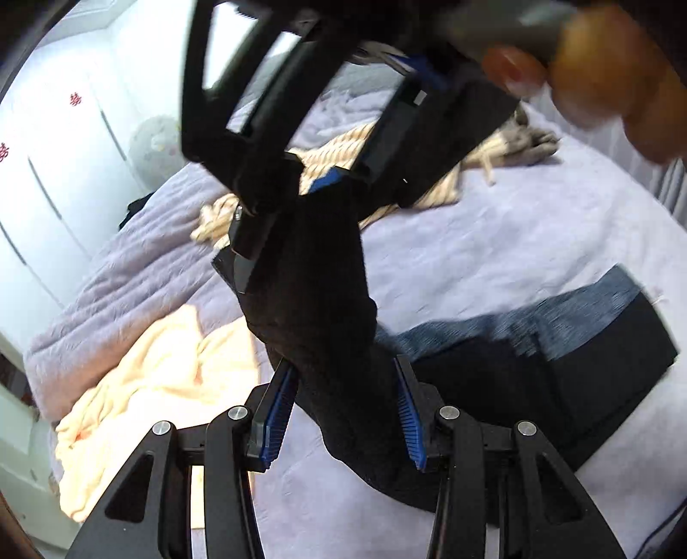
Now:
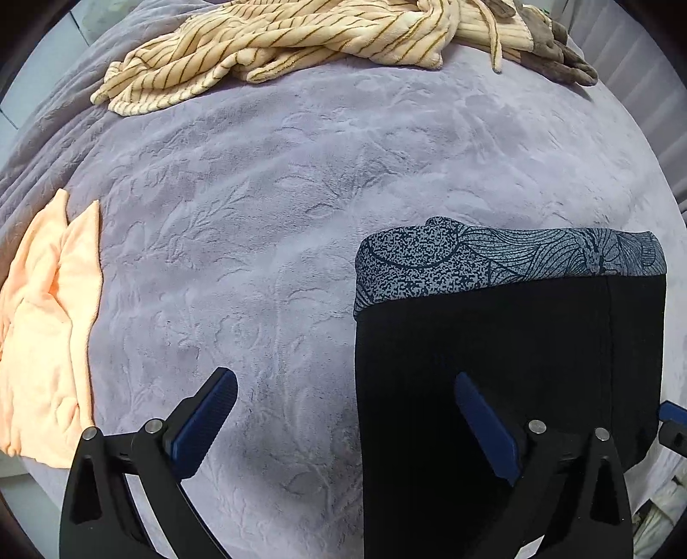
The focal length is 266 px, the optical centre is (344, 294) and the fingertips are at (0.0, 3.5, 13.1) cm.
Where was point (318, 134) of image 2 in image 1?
[407, 267]
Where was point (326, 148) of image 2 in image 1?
[414, 275]
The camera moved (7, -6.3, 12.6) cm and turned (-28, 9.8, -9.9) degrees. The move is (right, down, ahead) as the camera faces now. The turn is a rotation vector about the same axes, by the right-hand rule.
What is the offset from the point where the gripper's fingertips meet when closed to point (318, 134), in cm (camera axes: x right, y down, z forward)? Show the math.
Same point in image 1: (407, 267)
Lens distortion: too large to triangulate
Depth by eye: about 18.8 cm
Right of the camera: about -2.1 cm
Down from the camera: about -13.0 cm
Offset = (right, down, depth) - fingertips = (-2.1, -13.0, 18.8) - (0.0, 3.5, 13.1) = (-2.1, -16.5, 5.7) cm
If I closed now, would that point be between the fingertips? no
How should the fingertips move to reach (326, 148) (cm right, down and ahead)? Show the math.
Same point in image 1: (414, 275)
Lens distortion: too large to triangulate
Depth by eye: about 18.4 cm
Right of the camera: about -1.3 cm
Down from the camera: about -11.4 cm
Offset = (right, down, depth) - fingertips = (-1.3, -11.4, 18.4) - (0.0, 3.5, 13.1) = (-1.3, -14.9, 5.3) cm
If I closed now, would that point be between the fingertips? no
